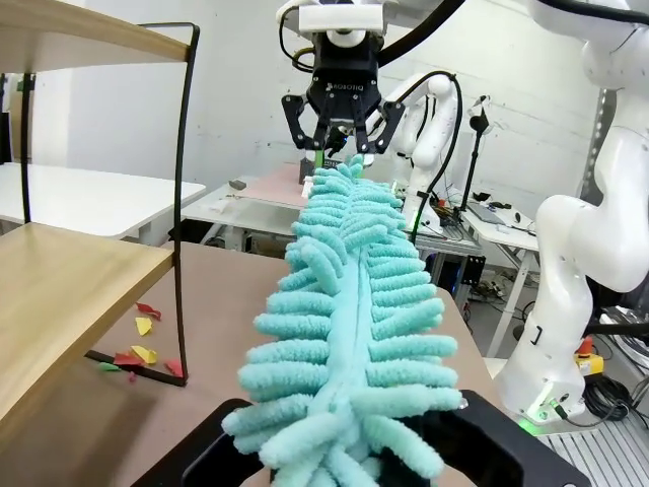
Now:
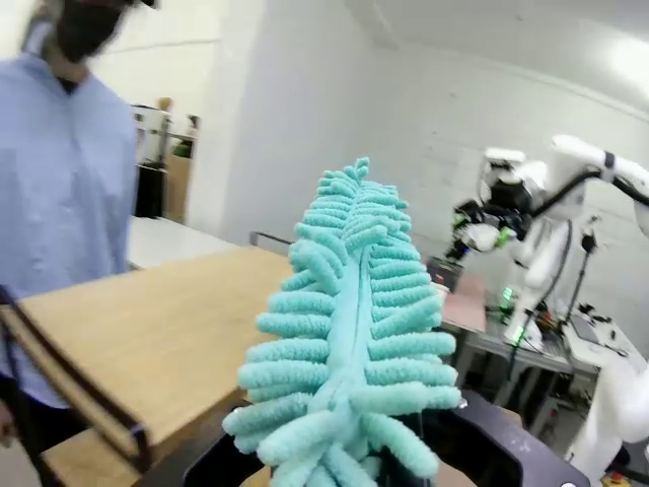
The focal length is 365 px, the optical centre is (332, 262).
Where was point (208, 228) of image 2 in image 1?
[54, 161]
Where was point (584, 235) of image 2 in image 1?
[472, 116]
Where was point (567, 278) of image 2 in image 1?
[458, 163]
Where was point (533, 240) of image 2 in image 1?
[415, 128]
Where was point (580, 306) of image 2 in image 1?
[474, 195]
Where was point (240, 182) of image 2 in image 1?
[84, 101]
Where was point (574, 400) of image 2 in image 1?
[483, 293]
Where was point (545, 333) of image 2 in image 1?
[442, 219]
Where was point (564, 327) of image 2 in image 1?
[462, 213]
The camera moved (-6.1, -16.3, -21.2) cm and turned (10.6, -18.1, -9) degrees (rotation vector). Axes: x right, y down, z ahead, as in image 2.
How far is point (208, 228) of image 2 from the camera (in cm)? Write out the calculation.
In image 1: (54, 161)
Lens distortion: too large to triangulate
Depth by eye ~ 189.0 cm
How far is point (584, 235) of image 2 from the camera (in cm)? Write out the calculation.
In image 1: (472, 116)
Lens distortion: too large to triangulate
Depth by eye ~ 174.9 cm
